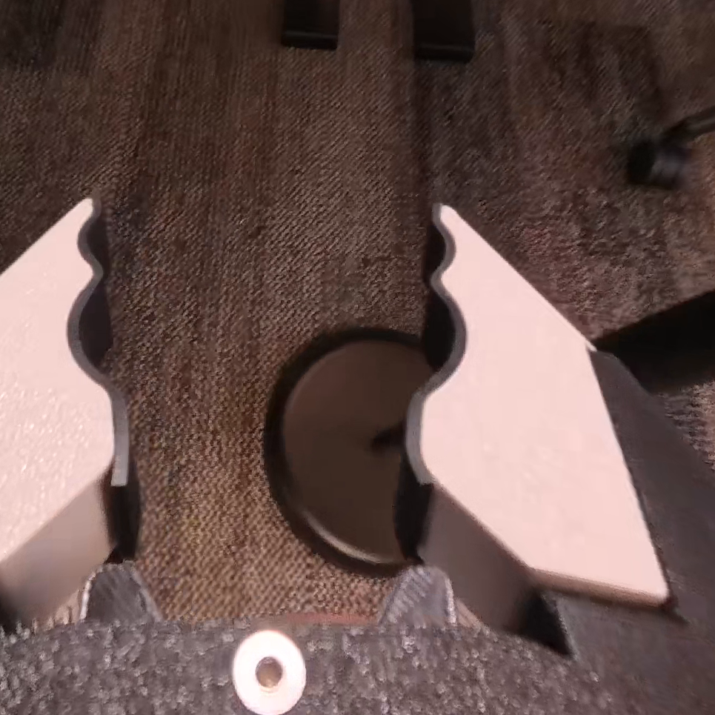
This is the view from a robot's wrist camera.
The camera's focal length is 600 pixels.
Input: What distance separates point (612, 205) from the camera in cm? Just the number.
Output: 78.1
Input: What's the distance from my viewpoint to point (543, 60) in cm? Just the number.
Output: 80.9
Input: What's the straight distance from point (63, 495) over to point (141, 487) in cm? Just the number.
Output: 58.1
